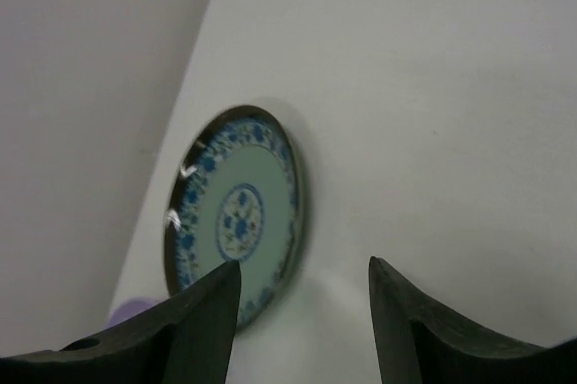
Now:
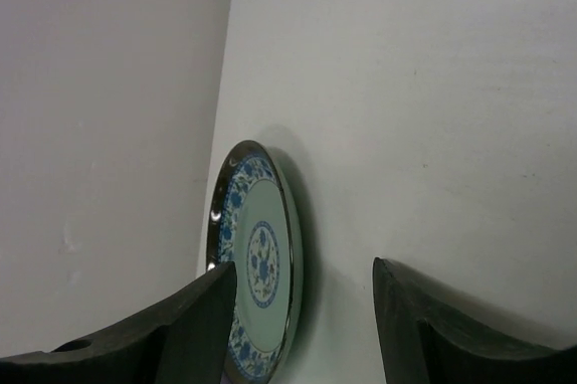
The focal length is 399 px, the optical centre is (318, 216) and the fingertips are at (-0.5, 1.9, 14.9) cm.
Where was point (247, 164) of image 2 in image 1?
[233, 129]
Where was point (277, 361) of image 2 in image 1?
[257, 314]
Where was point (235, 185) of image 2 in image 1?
[211, 149]
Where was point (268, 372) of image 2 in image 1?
[246, 319]
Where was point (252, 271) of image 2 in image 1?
[224, 232]
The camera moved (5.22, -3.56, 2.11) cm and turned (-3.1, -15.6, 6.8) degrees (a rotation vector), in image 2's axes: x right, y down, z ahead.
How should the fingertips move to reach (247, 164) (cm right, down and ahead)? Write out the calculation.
Same point in image 1: (233, 129)
Lens distortion: small
With the camera's turn undone = (233, 129) rotated by (3.1, 15.6, -6.8) degrees = (331, 113)
Parallax in x = 331 − 247 = 84 px
Pixels from centre = 331 − 318 = 13 px
Depth = (focal length × move right − pixels from centre × move ahead) / parallax = (399 × 5.22 − 13 × 2.11) / 84 = (2082.78 − 27.43) / 84 = 2055.35 / 84 = 24.5 cm
Right of the camera = (x − centre x) × depth / focal length = (247 − 318) × 24.5 / 399 = -4.4 cm
Down from the camera = (y − centre y) × depth / focal length = (164 − 216) × 24.5 / 399 = -3.2 cm
From the fingertips = (right, down, depth) − fingertips = (-4.4, -3.2, 24.5) − (-0.5, 1.9, 14.9) = (-3.9, -5.1, 9.6) cm
Would the fingertips close on that exact spot? no
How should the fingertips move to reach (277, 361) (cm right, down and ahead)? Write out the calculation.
Same point in image 1: (257, 314)
Lens distortion: small
With the camera's turn undone = (257, 314) rotated by (3.1, 15.6, -6.8) degrees = (377, 291)
Parallax in x = 377 − 277 = 100 px
Pixels from centre = 377 − 318 = 59 px
Depth = (focal length × move right − pixels from centre × move ahead) / parallax = (399 × 5.22 − 59 × 2.11) / 100 = (2082.78 − 124.49) / 100 = 1958.29 / 100 = 19.6 cm
Right of the camera = (x − centre x) × depth / focal length = (277 − 318) × 19.6 / 399 = -2.0 cm
Down from the camera = (y − centre y) × depth / focal length = (361 − 216) × 19.6 / 399 = 7.1 cm
From the fingertips = (right, down, depth) − fingertips = (-2.0, 7.1, 19.6) − (-0.5, 1.9, 14.9) = (-1.5, 5.2, 4.7) cm
Would the fingertips close on that exact spot? no
